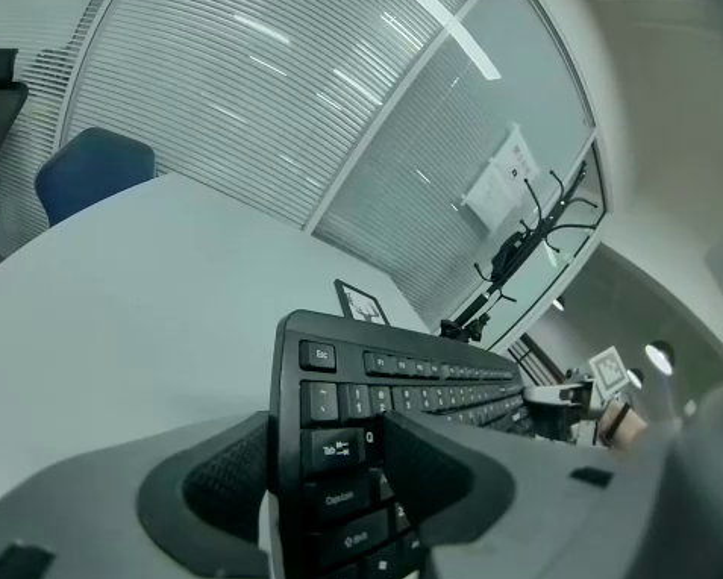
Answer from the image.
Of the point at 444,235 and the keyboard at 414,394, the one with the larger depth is the point at 444,235.
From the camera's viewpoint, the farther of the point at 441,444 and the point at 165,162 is the point at 165,162.
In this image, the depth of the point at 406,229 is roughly 102.2 cm.
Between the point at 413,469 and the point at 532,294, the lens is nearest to the point at 413,469.
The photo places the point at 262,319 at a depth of 34.0 cm.
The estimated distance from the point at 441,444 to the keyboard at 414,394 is 5.6 cm.
